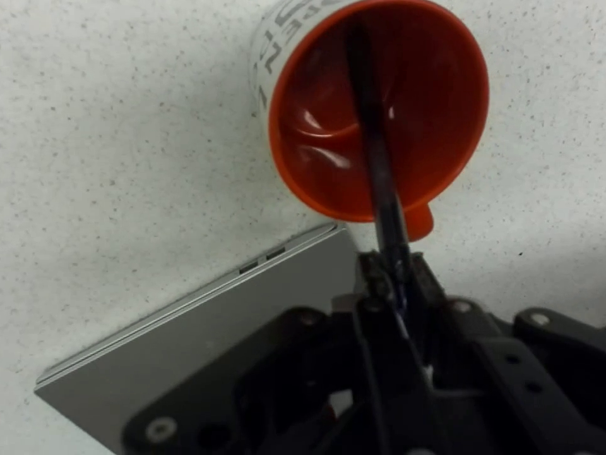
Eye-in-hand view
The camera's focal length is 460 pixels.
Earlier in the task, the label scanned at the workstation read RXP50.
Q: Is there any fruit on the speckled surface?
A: No, there is no fruit in view.
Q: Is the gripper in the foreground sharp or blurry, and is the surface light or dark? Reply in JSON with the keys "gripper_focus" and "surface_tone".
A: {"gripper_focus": "blurry", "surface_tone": "light"}
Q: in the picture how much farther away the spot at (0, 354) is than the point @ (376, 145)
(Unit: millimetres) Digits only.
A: 132
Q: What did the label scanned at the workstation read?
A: It read RXP50.
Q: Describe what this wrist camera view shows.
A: A mug with a red-orange interior and dark lettering on its pale outside sits on a light speckled surface, with a closed silver laptop-like device nearby. Dark gripper parts fill the lower right, and a long dark rod-like object extends from them over the mug's opening.
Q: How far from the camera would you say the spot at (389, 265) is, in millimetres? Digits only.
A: 163
